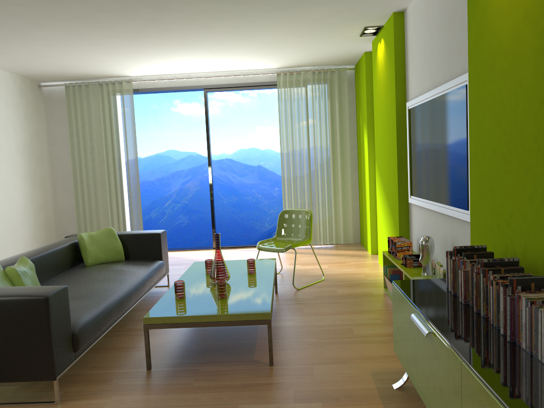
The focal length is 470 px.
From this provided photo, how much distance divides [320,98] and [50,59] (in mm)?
3578

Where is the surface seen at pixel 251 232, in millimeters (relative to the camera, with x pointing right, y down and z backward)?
(-584, 811, -13447)

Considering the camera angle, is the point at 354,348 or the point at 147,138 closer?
the point at 354,348

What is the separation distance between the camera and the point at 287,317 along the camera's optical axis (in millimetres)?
3899

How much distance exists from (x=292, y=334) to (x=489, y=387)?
2.19 meters

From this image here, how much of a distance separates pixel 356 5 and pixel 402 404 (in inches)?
130

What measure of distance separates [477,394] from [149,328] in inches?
81.8

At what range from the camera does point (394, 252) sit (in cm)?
422

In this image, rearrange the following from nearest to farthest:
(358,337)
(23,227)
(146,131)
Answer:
(358,337) < (23,227) < (146,131)

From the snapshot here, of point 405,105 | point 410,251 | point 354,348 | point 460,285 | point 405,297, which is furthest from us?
point 405,105

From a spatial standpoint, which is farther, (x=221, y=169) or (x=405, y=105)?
(x=221, y=169)

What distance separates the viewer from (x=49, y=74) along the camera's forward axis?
643 cm

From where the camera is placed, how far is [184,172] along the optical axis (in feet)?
43.1

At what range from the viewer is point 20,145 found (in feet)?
20.9

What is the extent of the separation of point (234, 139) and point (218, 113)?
0.84 meters

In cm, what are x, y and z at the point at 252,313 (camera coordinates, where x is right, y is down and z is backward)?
(-12, 69, -295)

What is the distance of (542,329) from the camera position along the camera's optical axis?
154cm

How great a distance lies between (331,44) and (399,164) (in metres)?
1.88

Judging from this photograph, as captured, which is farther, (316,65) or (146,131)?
(146,131)

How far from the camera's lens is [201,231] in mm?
13350

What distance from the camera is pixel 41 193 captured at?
6.87 m

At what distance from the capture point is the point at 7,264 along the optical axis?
11.6 ft

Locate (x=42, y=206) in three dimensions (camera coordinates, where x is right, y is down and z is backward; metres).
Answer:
(-3.35, 0.03, -6.88)
